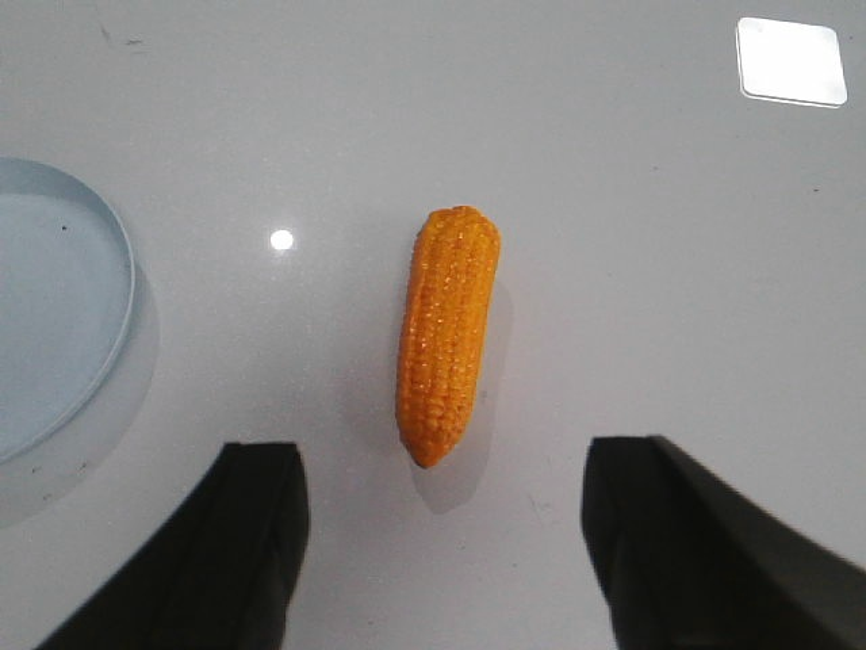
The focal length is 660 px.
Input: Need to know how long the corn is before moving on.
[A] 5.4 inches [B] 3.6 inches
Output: A
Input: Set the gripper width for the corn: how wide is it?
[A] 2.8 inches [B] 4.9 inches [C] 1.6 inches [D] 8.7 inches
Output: C
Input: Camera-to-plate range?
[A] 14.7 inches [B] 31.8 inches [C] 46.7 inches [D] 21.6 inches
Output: A
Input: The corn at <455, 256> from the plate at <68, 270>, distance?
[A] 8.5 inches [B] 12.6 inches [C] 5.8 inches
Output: A
